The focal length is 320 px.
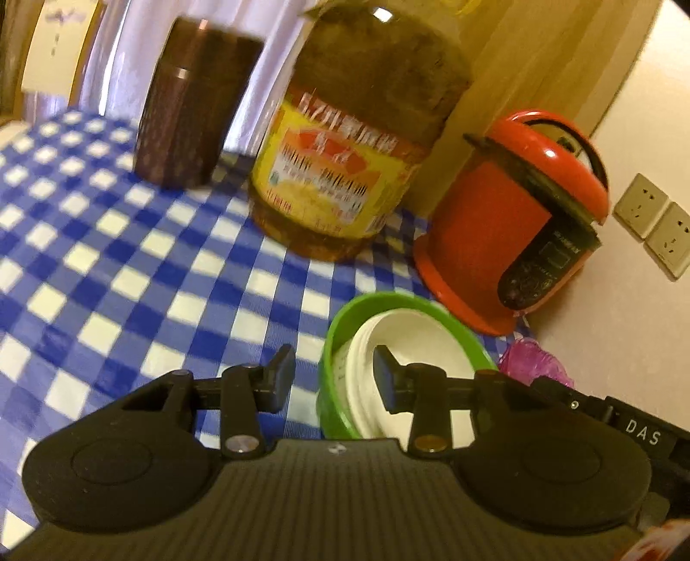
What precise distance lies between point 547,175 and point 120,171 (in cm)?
48.5

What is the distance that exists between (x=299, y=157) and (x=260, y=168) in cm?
6.2

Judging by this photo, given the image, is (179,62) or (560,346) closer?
(179,62)

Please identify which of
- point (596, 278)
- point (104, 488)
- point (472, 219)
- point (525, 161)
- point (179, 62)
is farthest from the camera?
point (596, 278)

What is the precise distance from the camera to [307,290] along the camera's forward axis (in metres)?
0.313

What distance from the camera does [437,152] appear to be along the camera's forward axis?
1.517 ft

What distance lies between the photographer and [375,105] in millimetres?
239

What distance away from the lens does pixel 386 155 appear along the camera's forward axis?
267 millimetres

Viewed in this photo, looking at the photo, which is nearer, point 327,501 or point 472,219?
point 327,501

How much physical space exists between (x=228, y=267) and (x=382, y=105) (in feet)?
0.651

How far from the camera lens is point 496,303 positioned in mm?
356

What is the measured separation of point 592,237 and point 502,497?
375 mm

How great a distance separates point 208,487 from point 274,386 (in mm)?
52

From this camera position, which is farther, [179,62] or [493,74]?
[493,74]

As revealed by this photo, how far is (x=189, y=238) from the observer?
289mm

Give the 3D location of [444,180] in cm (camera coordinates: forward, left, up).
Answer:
(49.6, -17.8, 15.3)

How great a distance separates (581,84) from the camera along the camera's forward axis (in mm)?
356

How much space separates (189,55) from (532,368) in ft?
1.705

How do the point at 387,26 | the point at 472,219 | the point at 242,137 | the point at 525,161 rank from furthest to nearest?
the point at 242,137 > the point at 472,219 > the point at 525,161 > the point at 387,26

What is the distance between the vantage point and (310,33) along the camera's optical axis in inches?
9.25

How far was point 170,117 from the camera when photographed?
0.278 metres

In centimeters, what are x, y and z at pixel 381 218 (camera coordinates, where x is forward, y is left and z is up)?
(33.5, -4.7, 5.8)

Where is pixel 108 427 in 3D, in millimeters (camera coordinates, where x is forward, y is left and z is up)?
(54, 53, -36)
